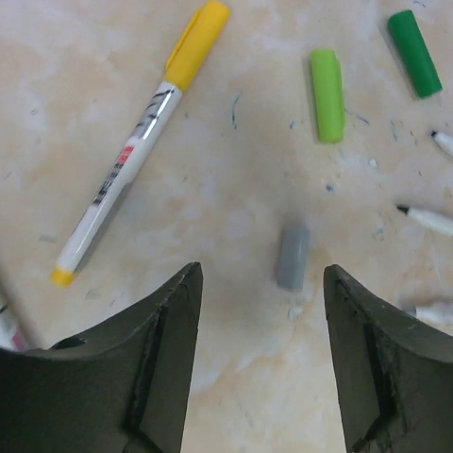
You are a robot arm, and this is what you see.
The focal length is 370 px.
Q: Looking at the image, how far left or right of the fingertips is the yellow cap near (202, 32)?
A: Seen from the wrist camera, the yellow cap near (202, 32) is offset from the fingertips by 3 cm to the left.
Q: Looking at the image, how far left or right of the fingertips is the light green cap near (324, 60)?
A: Seen from the wrist camera, the light green cap near (324, 60) is offset from the fingertips by 3 cm to the right.
Q: Looking down the gripper's axis, how far ahead of the tips is the yellow cap near (202, 32)?
A: For the fingertips to be even with the yellow cap near (202, 32), the arm must advance 9 cm.
